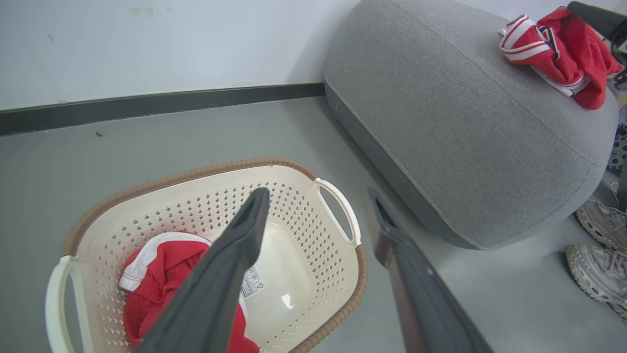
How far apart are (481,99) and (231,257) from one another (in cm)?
42.3

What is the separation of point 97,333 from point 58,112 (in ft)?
1.337

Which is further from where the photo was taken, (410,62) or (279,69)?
(279,69)

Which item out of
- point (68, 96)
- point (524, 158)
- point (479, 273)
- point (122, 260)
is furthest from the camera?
point (479, 273)

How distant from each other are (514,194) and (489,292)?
0.958 feet

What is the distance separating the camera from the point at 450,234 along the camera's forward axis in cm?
44.3

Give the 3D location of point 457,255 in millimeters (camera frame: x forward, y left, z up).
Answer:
(540, -332, -161)

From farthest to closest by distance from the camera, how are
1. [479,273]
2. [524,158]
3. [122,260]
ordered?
[479,273] > [524,158] > [122,260]

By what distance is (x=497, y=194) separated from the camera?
0.361m

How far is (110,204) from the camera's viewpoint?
236 mm

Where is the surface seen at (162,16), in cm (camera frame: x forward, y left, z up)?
(36.8, 24.5, 27.5)

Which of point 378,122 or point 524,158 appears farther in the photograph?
point 378,122

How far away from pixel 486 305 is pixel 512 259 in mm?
184

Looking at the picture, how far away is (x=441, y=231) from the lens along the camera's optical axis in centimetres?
46.2

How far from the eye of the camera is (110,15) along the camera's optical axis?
33.1cm

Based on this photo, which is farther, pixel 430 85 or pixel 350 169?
pixel 350 169

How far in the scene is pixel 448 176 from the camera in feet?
1.341

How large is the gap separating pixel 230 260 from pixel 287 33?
1.827 feet

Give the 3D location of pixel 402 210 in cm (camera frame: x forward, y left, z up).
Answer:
(56.1, -20.9, -5.8)

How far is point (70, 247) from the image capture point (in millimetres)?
198

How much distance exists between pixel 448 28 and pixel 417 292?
0.476 m

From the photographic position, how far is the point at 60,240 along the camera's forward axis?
311 millimetres

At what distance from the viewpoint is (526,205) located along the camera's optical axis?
0.342m
